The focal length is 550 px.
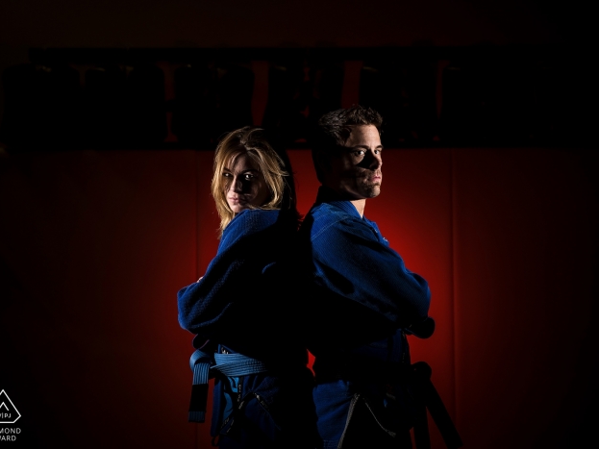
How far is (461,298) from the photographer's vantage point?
235 centimetres

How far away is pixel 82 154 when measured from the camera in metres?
2.41

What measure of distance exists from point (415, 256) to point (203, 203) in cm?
95

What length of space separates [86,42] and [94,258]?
3.31ft

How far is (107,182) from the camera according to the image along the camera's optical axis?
240cm

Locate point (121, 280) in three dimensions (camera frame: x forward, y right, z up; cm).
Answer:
(239, -77, -24)

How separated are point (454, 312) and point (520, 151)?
0.76 meters

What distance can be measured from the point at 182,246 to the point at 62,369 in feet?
2.45

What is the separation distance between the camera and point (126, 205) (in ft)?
7.87

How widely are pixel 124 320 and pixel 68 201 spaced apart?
1.89 ft

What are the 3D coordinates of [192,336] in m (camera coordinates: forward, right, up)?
(2.38, -0.46, -0.48)

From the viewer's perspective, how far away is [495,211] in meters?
2.35

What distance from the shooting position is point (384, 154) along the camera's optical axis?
2.37 m

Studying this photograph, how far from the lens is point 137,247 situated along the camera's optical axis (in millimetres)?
2396

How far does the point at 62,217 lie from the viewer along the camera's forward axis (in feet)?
7.92

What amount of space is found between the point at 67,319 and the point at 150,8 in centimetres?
147

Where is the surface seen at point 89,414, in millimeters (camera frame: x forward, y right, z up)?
(2391, -907, -824)

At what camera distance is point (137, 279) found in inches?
94.1
